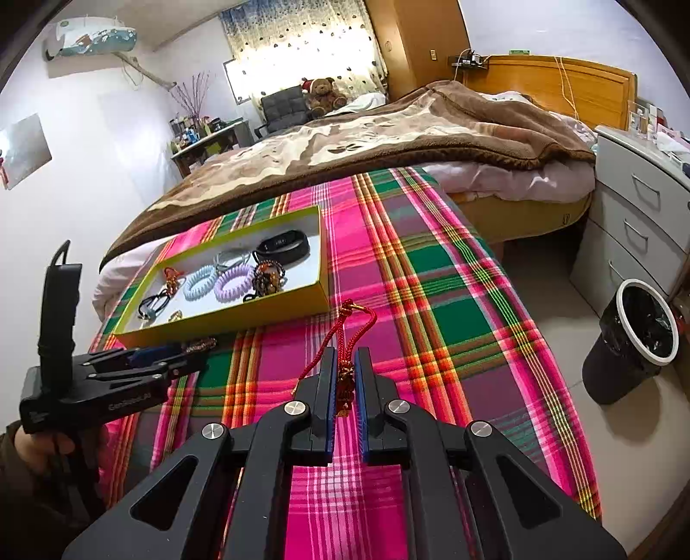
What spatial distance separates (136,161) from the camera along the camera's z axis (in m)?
1.453

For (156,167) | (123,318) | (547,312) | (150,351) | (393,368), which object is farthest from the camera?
(156,167)

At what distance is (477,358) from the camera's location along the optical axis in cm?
15.9

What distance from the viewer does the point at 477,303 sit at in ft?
0.629

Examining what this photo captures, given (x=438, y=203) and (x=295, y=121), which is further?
(x=295, y=121)

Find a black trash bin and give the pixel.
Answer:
(634, 340)

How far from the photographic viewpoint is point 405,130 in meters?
0.968

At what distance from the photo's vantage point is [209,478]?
47 mm

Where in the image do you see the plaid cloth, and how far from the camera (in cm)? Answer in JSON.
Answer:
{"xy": [431, 302], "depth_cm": 20.5}

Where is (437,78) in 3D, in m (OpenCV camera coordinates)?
(0.687, -1.544, 1.392)

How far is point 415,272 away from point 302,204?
9.72 inches

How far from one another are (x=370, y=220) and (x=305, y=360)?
0.637ft

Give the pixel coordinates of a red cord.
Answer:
(345, 328)

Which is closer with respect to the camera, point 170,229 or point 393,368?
point 393,368

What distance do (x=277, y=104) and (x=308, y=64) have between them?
53.5 cm

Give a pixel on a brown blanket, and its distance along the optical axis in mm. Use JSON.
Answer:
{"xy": [388, 134], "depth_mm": 969}

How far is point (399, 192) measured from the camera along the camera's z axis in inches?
13.85

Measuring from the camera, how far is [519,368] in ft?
0.470

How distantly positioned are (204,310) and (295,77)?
8.889ft

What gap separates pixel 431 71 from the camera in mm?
1367

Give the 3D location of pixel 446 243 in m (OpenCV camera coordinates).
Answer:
(0.104, -0.046, 0.251)
